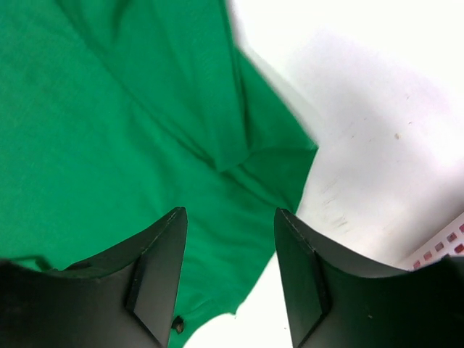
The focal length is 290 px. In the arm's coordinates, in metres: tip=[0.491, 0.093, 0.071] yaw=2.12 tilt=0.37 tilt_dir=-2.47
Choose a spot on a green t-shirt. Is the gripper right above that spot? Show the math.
Green t-shirt: at (138, 115)
Where the gripper would land: (234, 164)
Offset right in the picture ≈ -0.065 m
Offset up in the picture ≈ 0.033 m
Picture right, in the arm's axes = (cos(yaw), sin(yaw)) = (cos(2.12), sin(2.12)) = (-0.522, 0.853)
Picture up, in the arm's axes = (-sin(yaw), cos(yaw)) = (-0.853, -0.522)
Move = offset right × picture right + offset up × picture up = -0.065 × (-0.522, 0.853) + 0.033 × (-0.853, -0.522) = (0.006, -0.073) m
New position = tip + move = (0.491, 0.093) + (0.006, -0.073) = (0.497, 0.020) m
Distance to move = √(0.006² + (-0.073)²) = 0.073 m
Lined up (within 0.02 m)? 0.073 ≥ 0.02, so no
